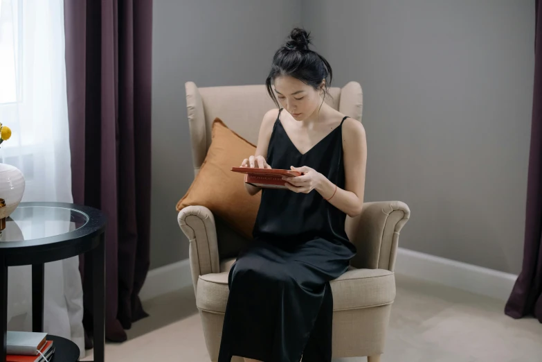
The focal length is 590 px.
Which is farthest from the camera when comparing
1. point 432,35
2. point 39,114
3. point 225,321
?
point 432,35

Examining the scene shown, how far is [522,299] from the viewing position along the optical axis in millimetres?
2707

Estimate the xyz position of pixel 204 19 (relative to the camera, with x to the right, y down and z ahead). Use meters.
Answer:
(-0.33, -0.81, 2.95)

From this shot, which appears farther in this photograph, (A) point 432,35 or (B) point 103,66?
(A) point 432,35

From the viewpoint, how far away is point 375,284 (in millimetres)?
1931

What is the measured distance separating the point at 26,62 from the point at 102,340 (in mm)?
1012

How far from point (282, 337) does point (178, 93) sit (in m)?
1.53

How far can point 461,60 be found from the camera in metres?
2.93

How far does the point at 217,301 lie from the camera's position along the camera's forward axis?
1.87 metres

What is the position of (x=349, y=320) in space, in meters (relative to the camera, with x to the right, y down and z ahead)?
(0.26, 0.45, 1.92)

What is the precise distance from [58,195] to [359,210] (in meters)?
1.13

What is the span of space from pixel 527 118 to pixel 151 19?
1.78 meters

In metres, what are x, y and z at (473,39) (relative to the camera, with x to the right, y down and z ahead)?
(0.99, -0.69, 2.88)

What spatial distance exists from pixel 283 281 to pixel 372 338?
0.42m

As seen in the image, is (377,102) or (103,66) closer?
(103,66)

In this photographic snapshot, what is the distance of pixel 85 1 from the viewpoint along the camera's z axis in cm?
218

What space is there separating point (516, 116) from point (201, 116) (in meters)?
1.50

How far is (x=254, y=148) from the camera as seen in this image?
2.39 metres

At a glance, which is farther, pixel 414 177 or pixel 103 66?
pixel 414 177

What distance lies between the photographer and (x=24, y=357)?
1.74 m

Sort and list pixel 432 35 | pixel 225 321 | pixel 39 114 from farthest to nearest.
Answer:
pixel 432 35
pixel 39 114
pixel 225 321

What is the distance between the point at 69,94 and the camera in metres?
2.20

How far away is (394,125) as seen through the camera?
321cm
